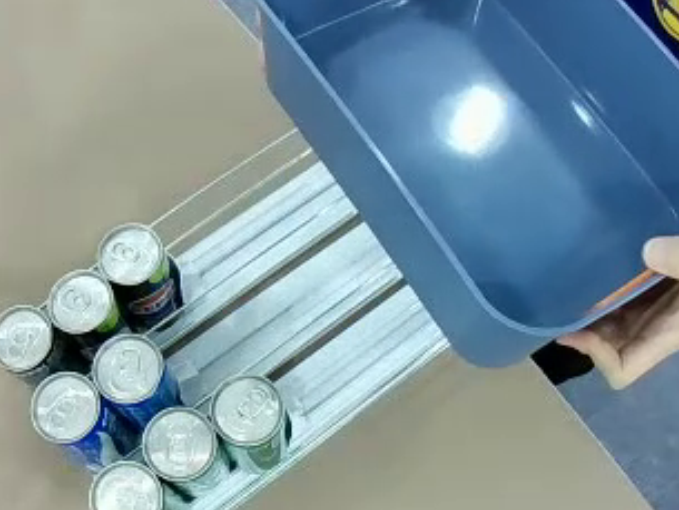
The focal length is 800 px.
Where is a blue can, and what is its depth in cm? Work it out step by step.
Location: (134, 379)
Endpoints: (106, 398), (162, 359)
Size in pixels = sqrt((162 - 106)^2 + (398 - 359)^2) = 68 px
Real size: about 4.9 cm
Distance from the camera = focal length * real size / size in pixels = 800 * 4.9 / 68 = 57.6 cm
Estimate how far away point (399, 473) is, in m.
0.678
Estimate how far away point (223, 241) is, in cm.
73.5
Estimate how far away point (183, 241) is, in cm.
73.6
